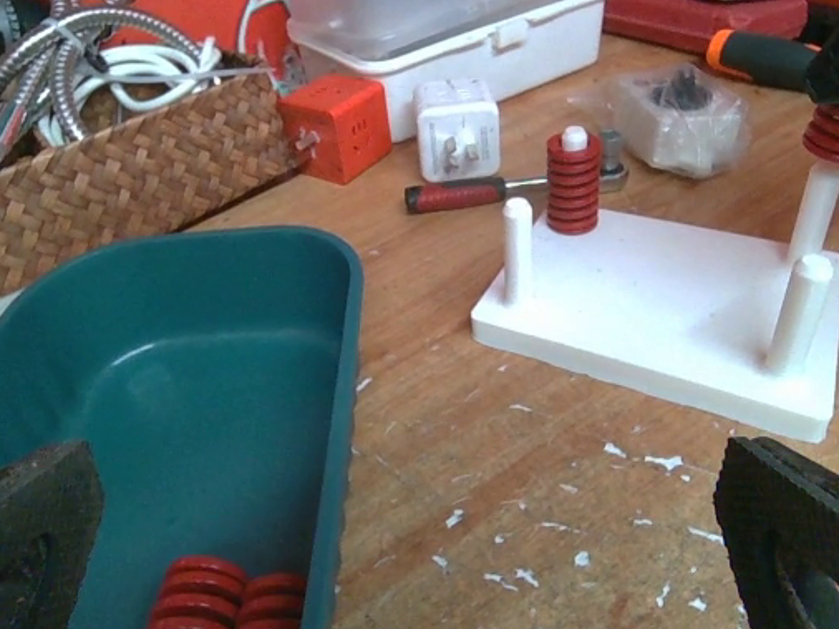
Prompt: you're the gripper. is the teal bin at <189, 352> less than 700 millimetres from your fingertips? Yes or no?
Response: Yes.

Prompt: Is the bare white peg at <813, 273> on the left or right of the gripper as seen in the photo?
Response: Right for the bare white peg at <813, 273>.

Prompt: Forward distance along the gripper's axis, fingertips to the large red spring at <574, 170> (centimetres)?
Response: Around 26.2 centimetres forward.

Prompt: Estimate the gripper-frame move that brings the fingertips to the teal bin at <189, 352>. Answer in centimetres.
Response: The hand-frame displacement from the fingertips to the teal bin at <189, 352> is 11.6 centimetres to the left, 12.9 centimetres down and 21.2 centimetres forward.

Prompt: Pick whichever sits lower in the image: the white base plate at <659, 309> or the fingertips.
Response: The fingertips are lower in the image.

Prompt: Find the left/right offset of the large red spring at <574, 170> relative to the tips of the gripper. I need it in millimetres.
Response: Estimate: 89 millimetres to the right.

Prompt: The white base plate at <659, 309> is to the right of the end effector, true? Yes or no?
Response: Yes.

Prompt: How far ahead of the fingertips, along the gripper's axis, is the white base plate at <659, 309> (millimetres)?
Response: 199 millimetres or so.

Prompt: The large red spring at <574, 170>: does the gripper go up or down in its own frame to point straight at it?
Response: It's down.

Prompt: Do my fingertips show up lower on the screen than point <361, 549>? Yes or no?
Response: No.

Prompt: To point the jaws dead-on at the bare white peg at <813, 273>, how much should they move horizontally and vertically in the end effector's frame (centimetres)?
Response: It's 15.0 centimetres to the right and 4.1 centimetres down in the gripper's frame.

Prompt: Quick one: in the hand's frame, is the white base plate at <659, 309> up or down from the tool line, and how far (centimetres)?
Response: The gripper should go 9.3 centimetres down.

